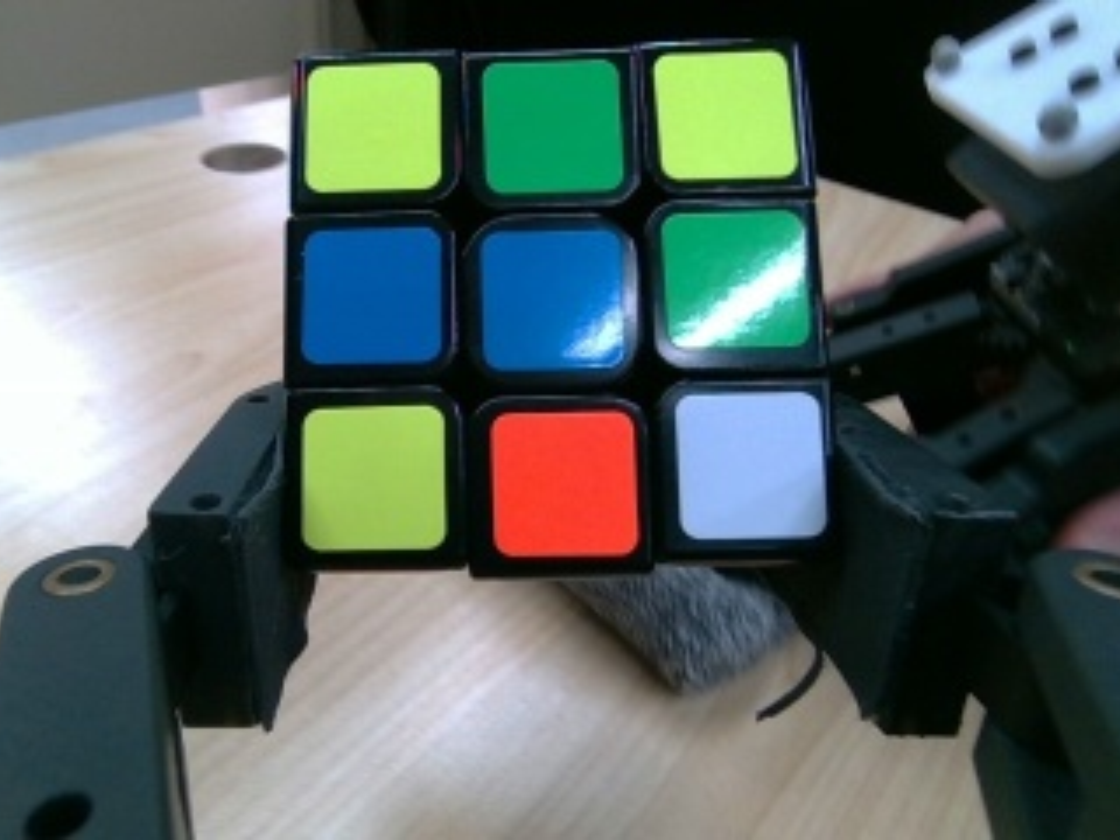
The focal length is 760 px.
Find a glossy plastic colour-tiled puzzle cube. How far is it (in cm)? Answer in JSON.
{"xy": [558, 383], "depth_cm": 8.6}
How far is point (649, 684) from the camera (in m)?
0.18
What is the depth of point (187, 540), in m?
0.07
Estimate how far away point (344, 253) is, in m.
0.09
